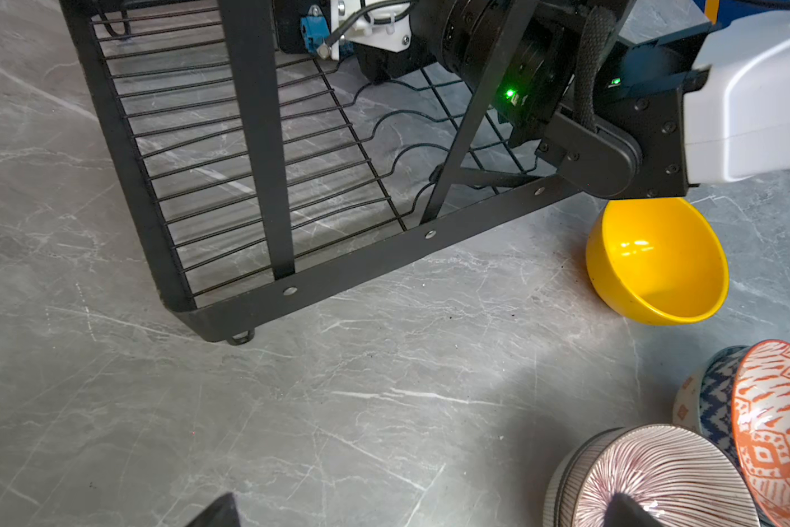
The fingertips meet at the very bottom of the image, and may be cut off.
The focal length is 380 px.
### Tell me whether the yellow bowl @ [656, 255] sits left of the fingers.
Nope.

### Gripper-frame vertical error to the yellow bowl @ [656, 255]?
3.0 cm down.

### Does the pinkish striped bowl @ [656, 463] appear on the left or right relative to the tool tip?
Right.

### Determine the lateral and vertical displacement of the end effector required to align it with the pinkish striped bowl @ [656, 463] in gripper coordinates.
15.2 cm right, 10.8 cm down.

